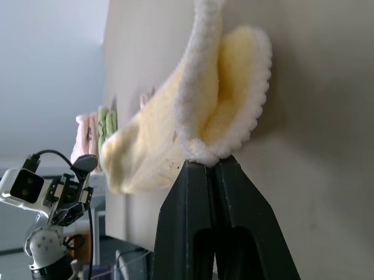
Can you tell me which is farther away, the spot at pixel 328,246 or the spot at pixel 63,261? I think the spot at pixel 63,261.
I'd like to know the distance between the spot at pixel 364,100 and the spot at pixel 63,261. Just about 47.8 cm.
Is the spot at pixel 151,105 at a shallower depth than the spot at pixel 363,165? (Y/N) N
distance camera the spot at pixel 239,179 7.1 cm or so.
